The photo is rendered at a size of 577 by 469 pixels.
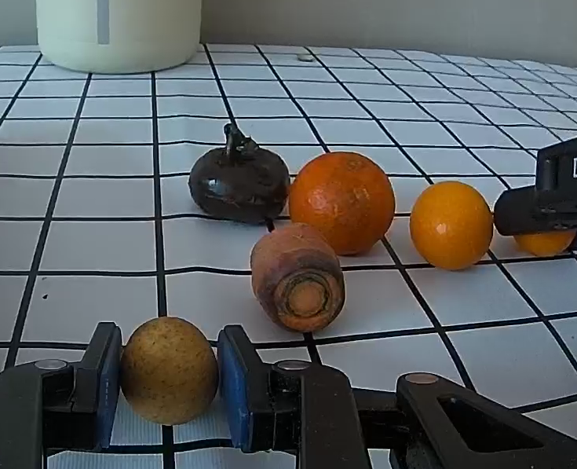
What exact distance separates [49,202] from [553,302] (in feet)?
0.722

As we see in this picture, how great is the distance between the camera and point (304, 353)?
185 mm

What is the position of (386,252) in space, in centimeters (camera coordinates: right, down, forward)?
(4.1, 0.8, 24.2)

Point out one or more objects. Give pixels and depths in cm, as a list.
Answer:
- small yellow-brown fruit (169,370): 13.1 cm

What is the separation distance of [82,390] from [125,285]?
106 millimetres

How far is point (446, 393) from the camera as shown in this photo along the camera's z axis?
9.6cm

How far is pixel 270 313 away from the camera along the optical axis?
184mm

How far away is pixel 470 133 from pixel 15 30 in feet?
1.330

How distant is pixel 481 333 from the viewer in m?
0.202

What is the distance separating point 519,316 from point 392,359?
0.062 meters

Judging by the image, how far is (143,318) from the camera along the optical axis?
19.0cm

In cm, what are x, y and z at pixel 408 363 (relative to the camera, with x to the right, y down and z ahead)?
(4.0, 4.2, 18.6)

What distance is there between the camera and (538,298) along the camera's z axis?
22.3cm

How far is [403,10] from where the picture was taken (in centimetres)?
55.5

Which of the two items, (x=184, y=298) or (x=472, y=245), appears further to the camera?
(x=472, y=245)

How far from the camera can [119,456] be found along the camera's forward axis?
0.459 ft

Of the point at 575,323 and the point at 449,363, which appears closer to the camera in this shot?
the point at 449,363

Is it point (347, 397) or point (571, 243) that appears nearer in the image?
point (347, 397)
